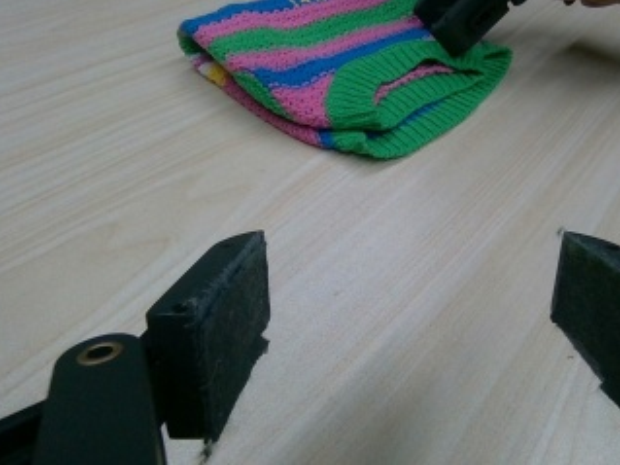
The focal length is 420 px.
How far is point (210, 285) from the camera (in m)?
0.07
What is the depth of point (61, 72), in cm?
22.9
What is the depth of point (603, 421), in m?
0.14
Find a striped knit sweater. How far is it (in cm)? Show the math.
Location: (337, 67)
Opposite edges: (206, 77), (502, 77)
Apparent span = 502 - 206 = 296 px
Physical span ≈ 17.5 cm
Distance = focal length · physical span / apparent span = 420 · 17.5 / 296 = 24.8 cm
